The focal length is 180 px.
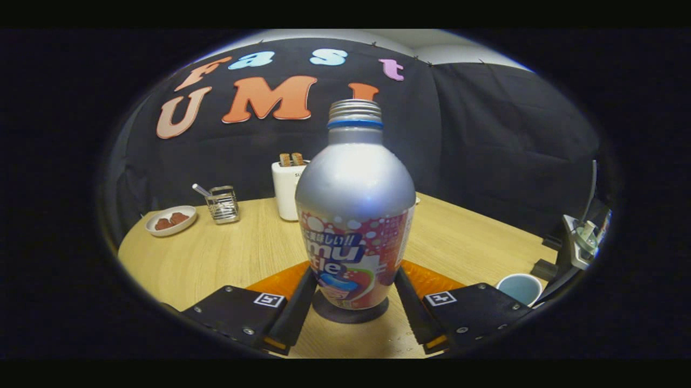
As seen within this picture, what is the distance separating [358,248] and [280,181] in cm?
33.3

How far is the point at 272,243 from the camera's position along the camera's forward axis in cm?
31.0

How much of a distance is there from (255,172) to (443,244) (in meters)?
0.592

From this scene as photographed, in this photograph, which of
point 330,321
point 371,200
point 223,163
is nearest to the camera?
point 371,200

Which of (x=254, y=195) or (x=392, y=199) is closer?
(x=392, y=199)

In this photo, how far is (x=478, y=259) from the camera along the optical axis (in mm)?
260

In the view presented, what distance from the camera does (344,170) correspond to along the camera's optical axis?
3.11 inches

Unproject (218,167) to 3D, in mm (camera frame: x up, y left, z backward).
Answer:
(130, 436, -465)

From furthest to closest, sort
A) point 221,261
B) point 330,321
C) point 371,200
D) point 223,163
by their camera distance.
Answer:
point 223,163 > point 221,261 > point 330,321 > point 371,200

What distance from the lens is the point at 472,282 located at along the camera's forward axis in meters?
0.207

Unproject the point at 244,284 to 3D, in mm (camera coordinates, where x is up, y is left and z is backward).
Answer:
(-138, 149, -194)

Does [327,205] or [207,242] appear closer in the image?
[327,205]

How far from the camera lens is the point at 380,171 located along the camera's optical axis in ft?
0.265

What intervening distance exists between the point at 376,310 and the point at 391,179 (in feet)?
0.546

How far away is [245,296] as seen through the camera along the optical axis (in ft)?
0.217

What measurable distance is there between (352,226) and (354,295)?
0.211 feet

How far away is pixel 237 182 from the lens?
519 millimetres

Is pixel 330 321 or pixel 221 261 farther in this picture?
pixel 221 261

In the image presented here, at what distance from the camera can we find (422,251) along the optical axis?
301 mm

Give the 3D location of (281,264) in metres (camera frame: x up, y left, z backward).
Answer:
(-0.117, 0.107, -0.251)

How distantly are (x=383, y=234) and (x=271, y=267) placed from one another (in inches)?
9.24

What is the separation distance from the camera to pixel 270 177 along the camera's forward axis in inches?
22.09

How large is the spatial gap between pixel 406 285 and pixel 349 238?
53 mm
